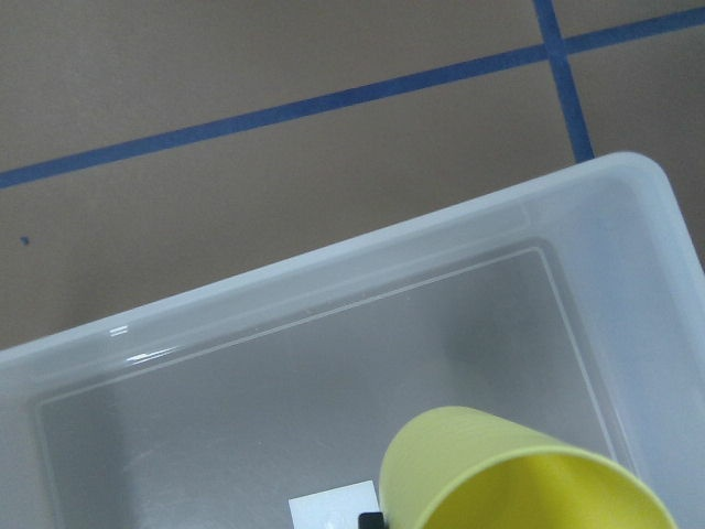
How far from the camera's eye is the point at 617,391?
263 millimetres

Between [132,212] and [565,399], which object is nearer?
[565,399]

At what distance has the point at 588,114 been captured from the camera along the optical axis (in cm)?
28.2

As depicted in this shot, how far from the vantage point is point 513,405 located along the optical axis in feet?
0.881

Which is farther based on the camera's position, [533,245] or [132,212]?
[132,212]

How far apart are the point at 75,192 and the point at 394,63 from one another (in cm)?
20.6

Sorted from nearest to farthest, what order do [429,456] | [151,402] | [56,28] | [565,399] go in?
[429,456] → [565,399] → [151,402] → [56,28]

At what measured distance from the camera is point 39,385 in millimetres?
298

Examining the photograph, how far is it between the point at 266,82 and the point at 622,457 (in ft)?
0.933

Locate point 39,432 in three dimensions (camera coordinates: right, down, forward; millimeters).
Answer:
(-179, 94, 291)

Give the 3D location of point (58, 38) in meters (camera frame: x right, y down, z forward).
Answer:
(-0.187, -0.146, 0.323)

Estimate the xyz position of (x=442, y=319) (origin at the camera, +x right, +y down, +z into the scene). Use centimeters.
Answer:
(4.8, 2.8, 27.8)

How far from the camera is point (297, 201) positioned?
0.294 meters

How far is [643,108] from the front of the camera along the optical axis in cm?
27.9

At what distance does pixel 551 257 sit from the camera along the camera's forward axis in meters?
0.275

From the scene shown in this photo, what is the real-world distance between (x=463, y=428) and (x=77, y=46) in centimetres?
32.0

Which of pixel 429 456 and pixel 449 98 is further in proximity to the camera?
pixel 449 98

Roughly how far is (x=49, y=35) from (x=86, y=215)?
0.122 m

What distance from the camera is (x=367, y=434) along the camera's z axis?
0.901ft

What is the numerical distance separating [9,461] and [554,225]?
13.00 inches

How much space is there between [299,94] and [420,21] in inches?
3.24

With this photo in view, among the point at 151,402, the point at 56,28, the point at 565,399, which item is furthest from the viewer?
the point at 56,28

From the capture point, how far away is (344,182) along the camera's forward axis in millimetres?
293
